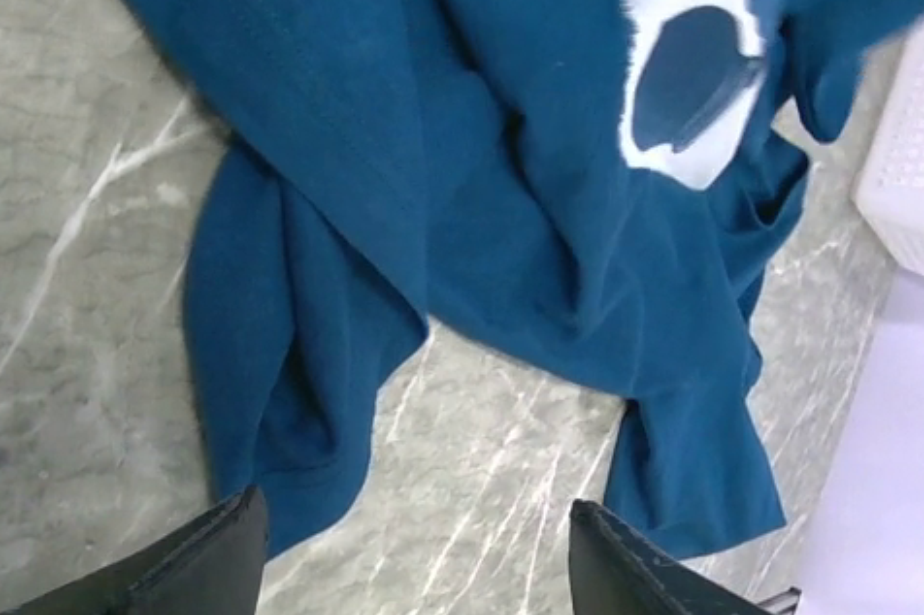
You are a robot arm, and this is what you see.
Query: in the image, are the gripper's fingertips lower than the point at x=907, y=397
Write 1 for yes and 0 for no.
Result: 1
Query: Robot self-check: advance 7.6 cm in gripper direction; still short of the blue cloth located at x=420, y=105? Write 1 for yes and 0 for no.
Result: 1
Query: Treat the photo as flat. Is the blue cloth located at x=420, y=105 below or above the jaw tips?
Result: above
